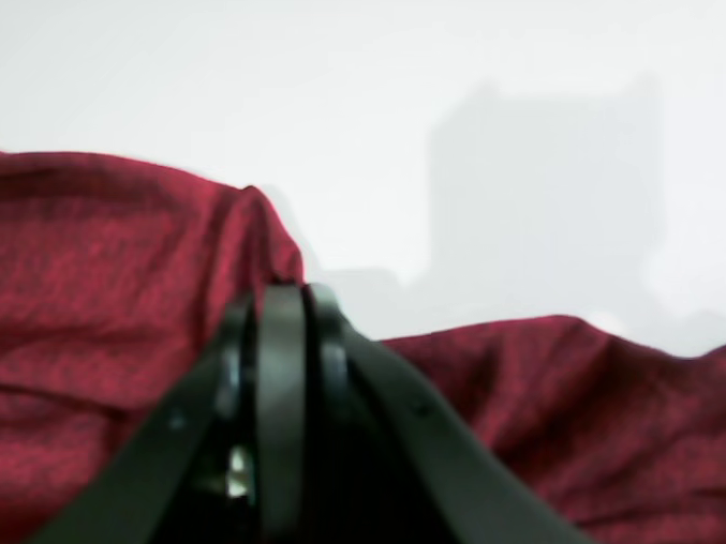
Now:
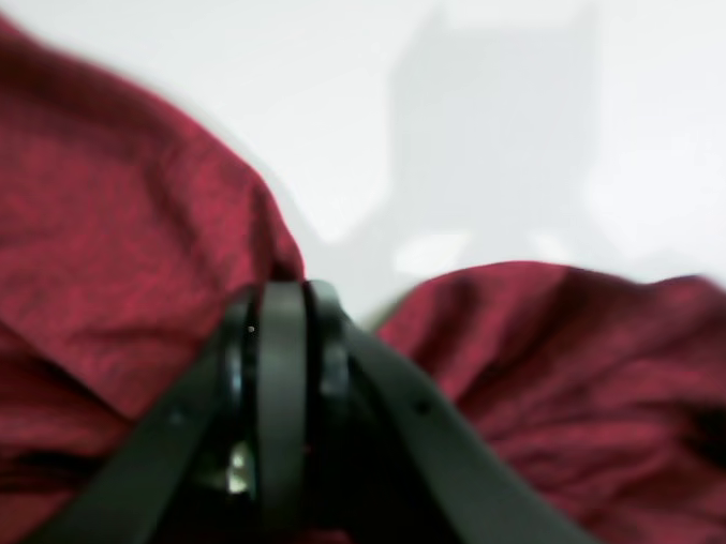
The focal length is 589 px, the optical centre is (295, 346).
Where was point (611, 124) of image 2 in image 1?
out of view
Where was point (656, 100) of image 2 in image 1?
out of view
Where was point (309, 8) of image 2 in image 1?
out of view
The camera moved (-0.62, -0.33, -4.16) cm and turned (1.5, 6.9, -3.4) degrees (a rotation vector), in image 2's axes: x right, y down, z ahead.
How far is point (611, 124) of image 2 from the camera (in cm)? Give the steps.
Match in image 1: out of view, so can't triangulate
Depth ≈ 12.6 cm
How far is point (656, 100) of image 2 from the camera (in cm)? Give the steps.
Match in image 1: out of view, so can't triangulate
Depth ≈ 12.5 cm
